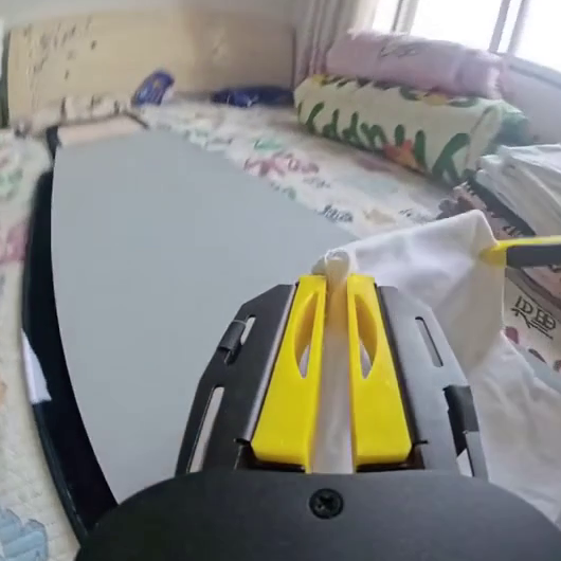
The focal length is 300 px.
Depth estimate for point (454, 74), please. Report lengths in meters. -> 0.888 meters
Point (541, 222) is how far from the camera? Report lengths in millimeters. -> 488 millimeters
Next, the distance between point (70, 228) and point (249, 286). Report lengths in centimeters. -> 43.8 centimeters
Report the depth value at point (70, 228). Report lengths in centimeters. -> 56.1 centimeters
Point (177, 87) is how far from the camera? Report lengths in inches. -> 78.6 inches
